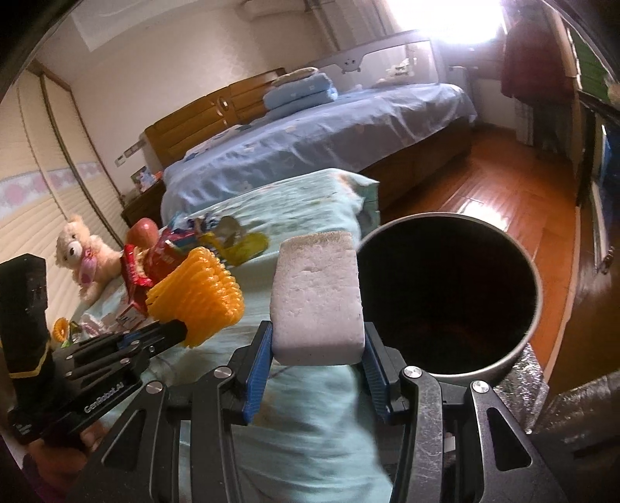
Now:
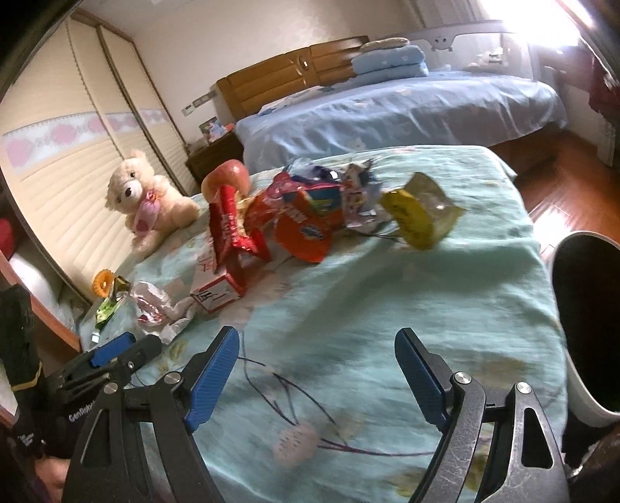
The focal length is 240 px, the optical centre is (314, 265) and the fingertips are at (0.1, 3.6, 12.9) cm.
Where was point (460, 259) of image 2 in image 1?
[254, 268]
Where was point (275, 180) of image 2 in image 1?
[163, 234]
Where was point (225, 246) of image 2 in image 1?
[131, 284]
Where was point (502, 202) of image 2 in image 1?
[315, 216]
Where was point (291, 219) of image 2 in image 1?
[165, 262]
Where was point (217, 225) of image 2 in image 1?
[125, 272]
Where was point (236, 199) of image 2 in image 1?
[135, 252]
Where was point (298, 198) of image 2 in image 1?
[167, 247]
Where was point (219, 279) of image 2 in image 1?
[130, 306]
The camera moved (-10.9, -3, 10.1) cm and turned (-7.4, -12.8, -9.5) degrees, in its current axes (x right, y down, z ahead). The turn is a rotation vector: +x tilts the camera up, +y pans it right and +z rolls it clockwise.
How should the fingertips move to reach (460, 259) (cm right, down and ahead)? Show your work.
Same point in image 1: (254, 268)
Lens distortion: too large to triangulate
Estimated depth: about 15.6 cm
Right of the camera: about 11.0 cm
Down from the camera: about -0.5 cm
From the fingertips = (right, down, depth) - fingertips = (11.0, -0.5, 15.6) - (0.1, 3.6, 12.9) = (10.9, -4.1, 2.7) cm
Between the fingers? no
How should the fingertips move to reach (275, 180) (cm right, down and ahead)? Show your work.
Same point in image 1: (163, 234)
Lens distortion: too large to triangulate
Estimated depth: about 26.4 cm
Right of the camera: about -4.5 cm
Down from the camera: about -9.9 cm
From the fingertips = (right, down, depth) - fingertips = (-4.5, -9.9, 26.4) - (0.1, 3.6, 12.9) = (-4.6, -13.5, 13.5) cm
Between the fingers? no
